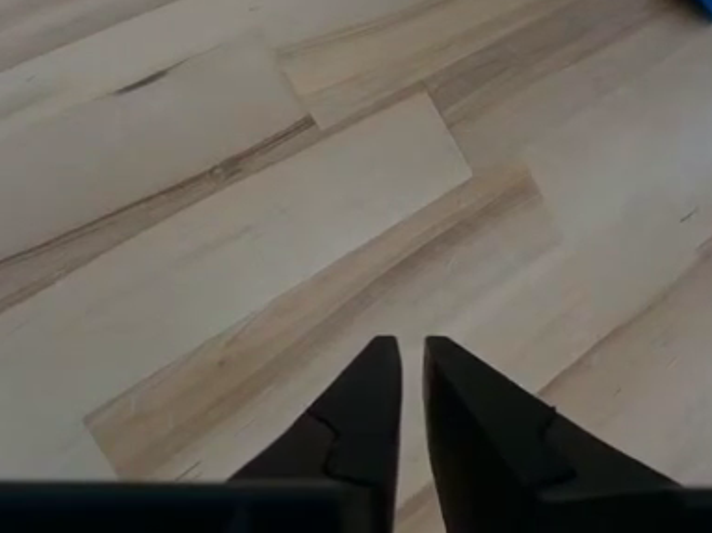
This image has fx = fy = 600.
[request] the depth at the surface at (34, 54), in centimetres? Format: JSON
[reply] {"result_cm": 20.3}
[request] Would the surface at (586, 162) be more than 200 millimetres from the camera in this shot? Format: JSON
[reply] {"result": true}
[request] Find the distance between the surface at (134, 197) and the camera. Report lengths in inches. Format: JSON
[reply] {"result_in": 8.3}
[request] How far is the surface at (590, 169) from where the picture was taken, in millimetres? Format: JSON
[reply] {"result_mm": 278}
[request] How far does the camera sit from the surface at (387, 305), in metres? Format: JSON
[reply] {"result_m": 0.239}
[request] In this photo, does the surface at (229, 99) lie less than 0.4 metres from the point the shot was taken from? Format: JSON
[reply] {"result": true}
